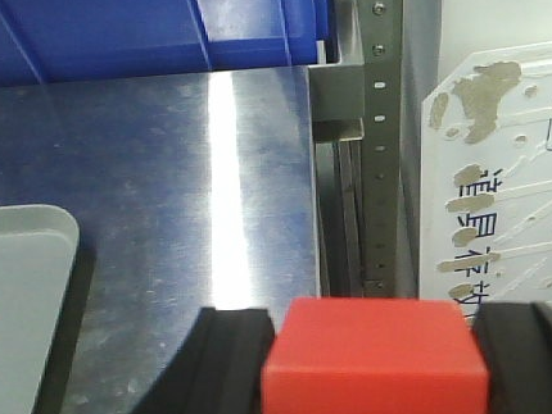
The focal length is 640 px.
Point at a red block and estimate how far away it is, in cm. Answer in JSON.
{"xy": [376, 383], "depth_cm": 8.7}
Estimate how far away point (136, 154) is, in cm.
44.3
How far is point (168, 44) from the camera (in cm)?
49.7
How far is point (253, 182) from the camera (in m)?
0.421
